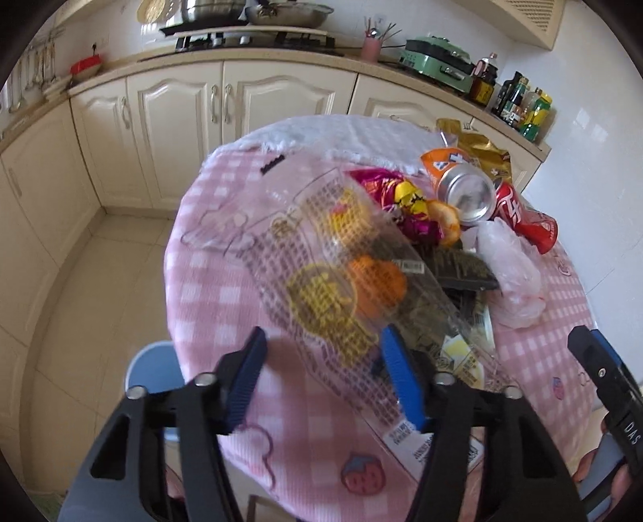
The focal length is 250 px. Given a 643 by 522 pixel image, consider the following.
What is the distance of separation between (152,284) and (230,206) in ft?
3.02

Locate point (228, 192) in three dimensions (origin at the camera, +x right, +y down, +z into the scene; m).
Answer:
(-0.079, -0.063, 0.188)

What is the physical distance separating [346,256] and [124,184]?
1.24 metres

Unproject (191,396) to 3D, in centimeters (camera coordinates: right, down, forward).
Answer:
(-4.2, 4.0, 6.3)

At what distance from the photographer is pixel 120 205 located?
36.58 inches

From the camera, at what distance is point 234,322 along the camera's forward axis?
12.6 centimetres

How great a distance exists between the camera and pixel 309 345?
0.13 metres

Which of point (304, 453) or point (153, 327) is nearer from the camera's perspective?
point (304, 453)

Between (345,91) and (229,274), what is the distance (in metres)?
0.70

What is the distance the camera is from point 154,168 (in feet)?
2.59

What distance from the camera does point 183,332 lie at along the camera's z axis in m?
0.12

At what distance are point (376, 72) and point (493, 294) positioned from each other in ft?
2.28

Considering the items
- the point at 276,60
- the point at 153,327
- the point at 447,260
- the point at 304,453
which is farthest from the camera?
the point at 153,327

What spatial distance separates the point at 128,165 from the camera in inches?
29.75

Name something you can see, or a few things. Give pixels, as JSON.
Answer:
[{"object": "clear printed wrapper", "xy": [322, 257]}]

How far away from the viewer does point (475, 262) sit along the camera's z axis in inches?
5.98

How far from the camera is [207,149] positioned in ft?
2.46
